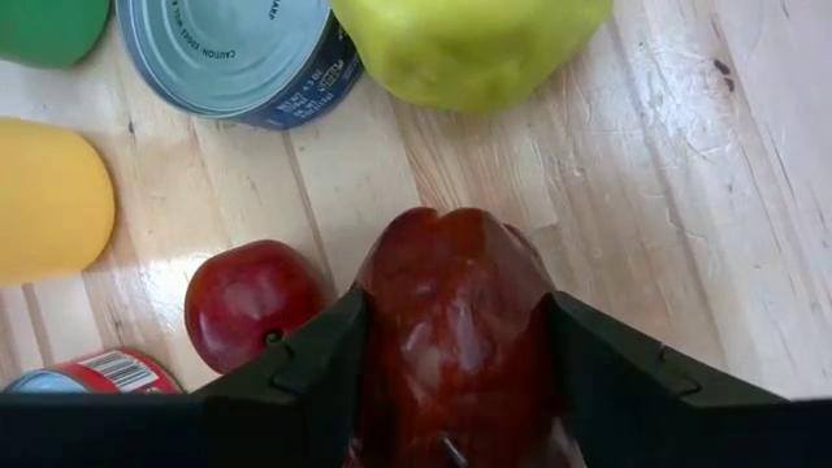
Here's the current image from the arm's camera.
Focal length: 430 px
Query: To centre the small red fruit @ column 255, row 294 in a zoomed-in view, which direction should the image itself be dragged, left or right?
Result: right
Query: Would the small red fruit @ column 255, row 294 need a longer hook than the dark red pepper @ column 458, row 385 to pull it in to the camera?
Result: yes
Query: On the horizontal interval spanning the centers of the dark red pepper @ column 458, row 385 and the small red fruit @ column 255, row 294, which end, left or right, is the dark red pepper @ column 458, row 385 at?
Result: right
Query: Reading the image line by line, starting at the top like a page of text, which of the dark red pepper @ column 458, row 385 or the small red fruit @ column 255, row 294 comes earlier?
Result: the small red fruit
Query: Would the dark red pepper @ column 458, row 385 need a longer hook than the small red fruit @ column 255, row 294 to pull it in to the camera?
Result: no
